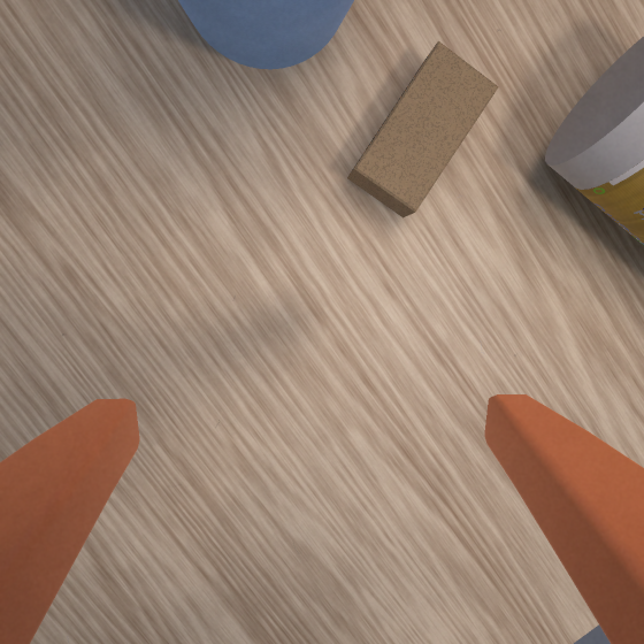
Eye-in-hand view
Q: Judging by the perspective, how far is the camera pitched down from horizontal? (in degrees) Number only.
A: 83
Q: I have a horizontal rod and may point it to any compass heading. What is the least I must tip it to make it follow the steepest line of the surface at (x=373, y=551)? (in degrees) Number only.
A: 0
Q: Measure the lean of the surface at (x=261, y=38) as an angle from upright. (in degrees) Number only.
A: 6
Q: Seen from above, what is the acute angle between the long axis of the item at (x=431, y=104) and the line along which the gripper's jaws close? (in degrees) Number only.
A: 56
